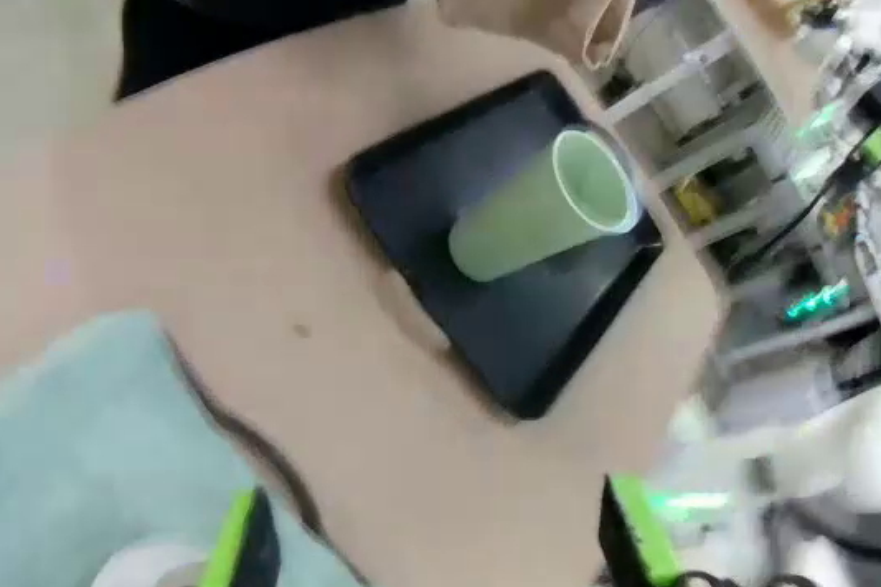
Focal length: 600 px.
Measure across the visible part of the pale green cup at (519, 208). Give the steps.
Actual size ≈ 16.9 cm
Edge pixels: (450, 233), (627, 170)
Size in pixels = √((627 - 450)² + (233 - 170)²) = 188 px
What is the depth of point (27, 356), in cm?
31.3
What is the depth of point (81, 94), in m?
1.165
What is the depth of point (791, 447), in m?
0.725
